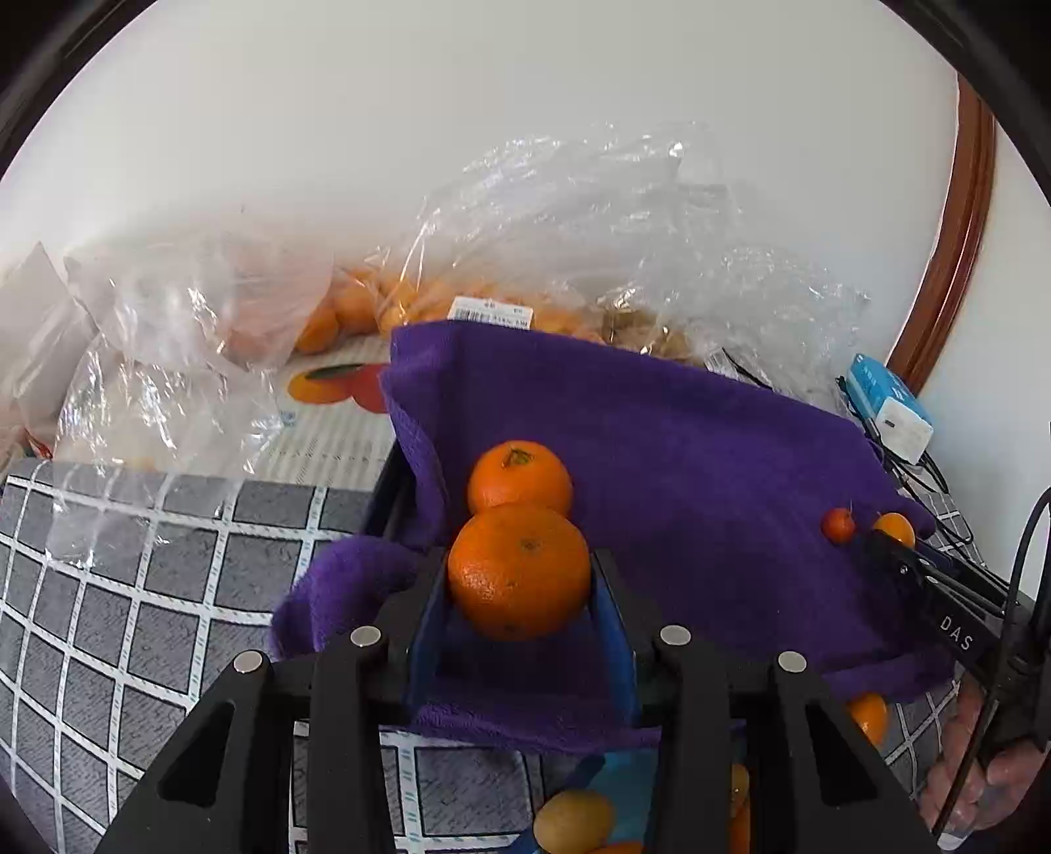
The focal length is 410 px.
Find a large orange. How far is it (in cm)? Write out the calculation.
Location: (519, 564)
Opposite edges: (447, 571), (589, 571)
Size in the image = 589 - 447 = 142 px
Real size ~ 3.7 cm
Distance = focal length * real size / size in the image = 410 * 3.7 / 142 = 10.7 cm
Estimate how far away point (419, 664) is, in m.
0.07
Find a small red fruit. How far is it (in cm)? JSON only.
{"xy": [837, 526], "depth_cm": 18.7}
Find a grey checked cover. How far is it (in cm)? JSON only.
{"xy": [209, 576], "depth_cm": 12.4}
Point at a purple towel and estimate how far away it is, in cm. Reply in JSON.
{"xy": [706, 478], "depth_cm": 21.7}
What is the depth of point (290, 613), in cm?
10.8
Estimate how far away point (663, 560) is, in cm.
17.1
